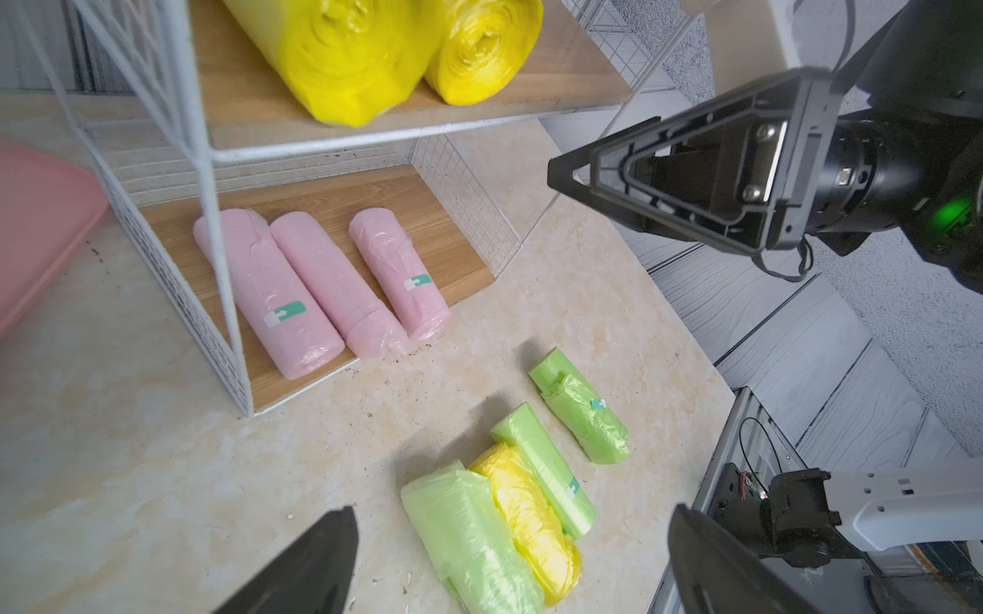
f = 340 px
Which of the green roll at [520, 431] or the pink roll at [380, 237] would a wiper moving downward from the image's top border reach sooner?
The pink roll
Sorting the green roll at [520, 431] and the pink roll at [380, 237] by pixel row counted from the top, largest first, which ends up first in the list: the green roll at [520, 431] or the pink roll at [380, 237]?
The green roll
